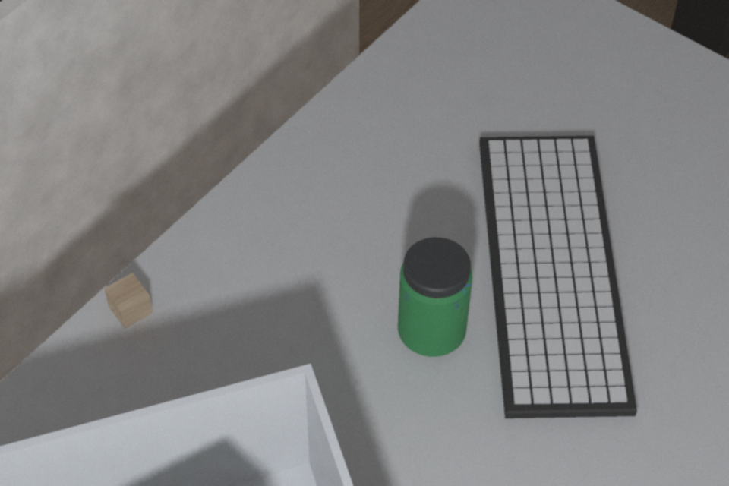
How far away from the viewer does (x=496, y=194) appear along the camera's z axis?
1.60m

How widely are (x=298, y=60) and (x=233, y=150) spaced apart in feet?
0.53

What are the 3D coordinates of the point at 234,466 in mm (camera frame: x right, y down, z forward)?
(-122, 210, 1378)

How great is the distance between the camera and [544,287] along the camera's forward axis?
1.53 metres

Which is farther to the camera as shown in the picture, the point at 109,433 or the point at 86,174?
the point at 86,174

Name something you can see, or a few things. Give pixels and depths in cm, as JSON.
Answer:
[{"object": "cube", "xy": [128, 300], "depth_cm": 149.4}]

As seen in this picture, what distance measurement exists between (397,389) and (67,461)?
353mm

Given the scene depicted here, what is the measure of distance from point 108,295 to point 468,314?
1.204 feet

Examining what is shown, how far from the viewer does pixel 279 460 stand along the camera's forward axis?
139.6 cm

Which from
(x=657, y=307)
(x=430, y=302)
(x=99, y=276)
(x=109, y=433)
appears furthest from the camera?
(x=99, y=276)

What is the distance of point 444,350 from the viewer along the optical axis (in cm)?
148.2

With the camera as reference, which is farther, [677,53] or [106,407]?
[677,53]

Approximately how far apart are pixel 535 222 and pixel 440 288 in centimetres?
21.9

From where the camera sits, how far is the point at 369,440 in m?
1.44

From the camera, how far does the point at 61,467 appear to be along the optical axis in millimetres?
1283

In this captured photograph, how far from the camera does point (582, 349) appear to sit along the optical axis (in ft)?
4.87

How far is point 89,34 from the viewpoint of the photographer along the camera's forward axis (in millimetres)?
1678

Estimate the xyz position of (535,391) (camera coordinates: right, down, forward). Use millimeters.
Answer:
(170, 147, 1453)
